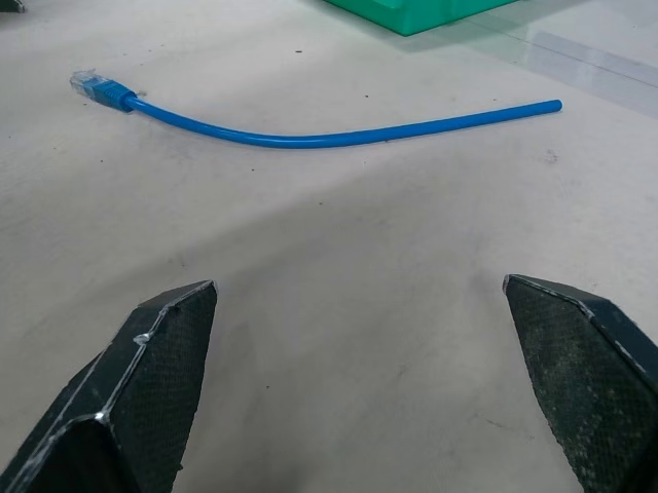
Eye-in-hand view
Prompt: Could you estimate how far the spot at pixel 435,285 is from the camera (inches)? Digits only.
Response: 4.7

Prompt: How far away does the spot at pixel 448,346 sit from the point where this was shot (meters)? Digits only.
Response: 0.106

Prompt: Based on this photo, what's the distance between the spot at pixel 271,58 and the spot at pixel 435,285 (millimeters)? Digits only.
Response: 167

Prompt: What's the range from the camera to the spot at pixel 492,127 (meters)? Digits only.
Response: 0.173

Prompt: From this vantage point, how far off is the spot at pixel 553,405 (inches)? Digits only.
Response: 3.1

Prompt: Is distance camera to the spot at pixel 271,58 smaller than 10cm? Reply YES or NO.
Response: NO.

